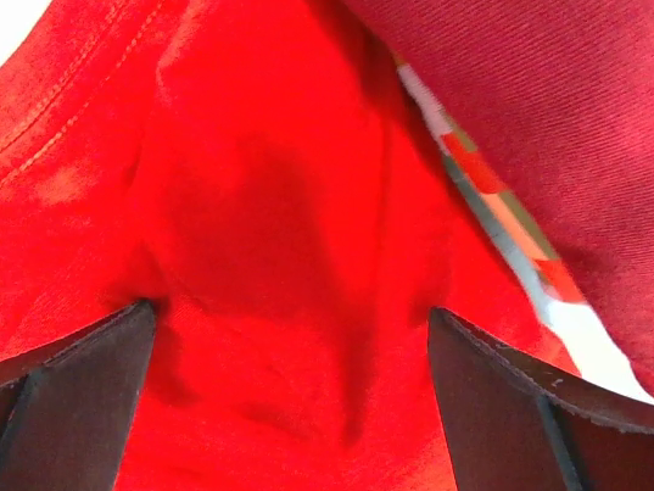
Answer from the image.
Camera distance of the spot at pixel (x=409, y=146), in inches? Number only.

5.2

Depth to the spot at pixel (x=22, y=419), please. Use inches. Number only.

3.1

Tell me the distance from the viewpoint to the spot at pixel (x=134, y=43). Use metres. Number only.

0.118

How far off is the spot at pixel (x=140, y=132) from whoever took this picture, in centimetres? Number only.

12.6

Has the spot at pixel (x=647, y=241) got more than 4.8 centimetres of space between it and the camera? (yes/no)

Yes

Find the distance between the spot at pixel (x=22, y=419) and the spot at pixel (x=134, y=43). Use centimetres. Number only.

8.9

